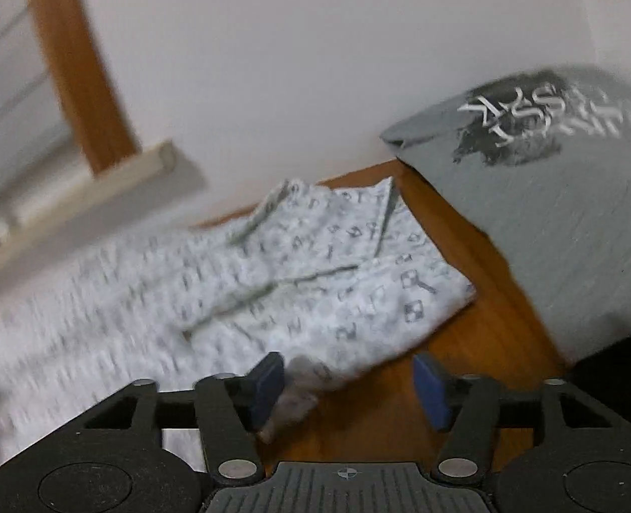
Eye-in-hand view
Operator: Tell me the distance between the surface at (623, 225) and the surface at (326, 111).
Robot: 331 millimeters
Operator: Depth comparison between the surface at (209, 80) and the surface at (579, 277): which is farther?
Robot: The surface at (209, 80)
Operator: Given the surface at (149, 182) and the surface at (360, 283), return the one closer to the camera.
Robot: The surface at (360, 283)
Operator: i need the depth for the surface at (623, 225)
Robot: 126 millimeters
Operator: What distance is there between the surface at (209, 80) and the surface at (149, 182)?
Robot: 142 millimeters
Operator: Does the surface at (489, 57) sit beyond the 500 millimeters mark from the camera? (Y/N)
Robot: N
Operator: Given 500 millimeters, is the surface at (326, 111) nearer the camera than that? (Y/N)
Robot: Y
